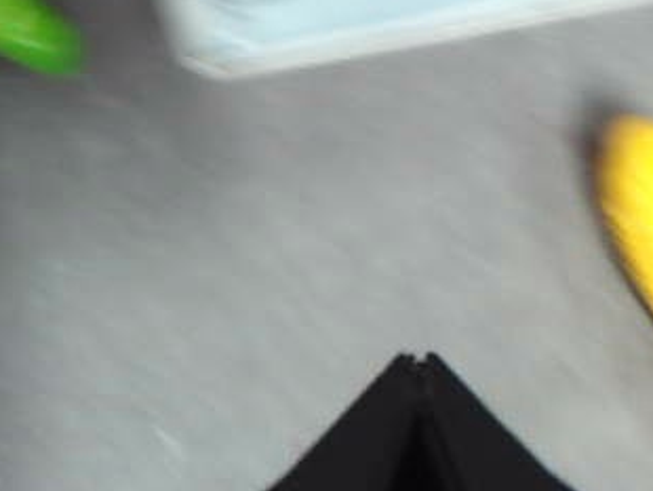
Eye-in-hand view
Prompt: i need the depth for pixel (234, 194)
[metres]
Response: Somewhere near 0.262 metres.

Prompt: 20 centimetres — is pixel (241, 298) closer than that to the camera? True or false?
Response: False.

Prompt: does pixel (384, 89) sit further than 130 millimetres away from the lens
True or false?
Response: True.

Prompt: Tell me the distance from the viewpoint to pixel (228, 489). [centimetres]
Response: Looks like 25.8 centimetres.

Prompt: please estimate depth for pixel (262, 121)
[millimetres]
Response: Roughly 265 millimetres.

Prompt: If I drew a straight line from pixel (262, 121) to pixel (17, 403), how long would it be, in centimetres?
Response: It's about 9.4 centimetres.

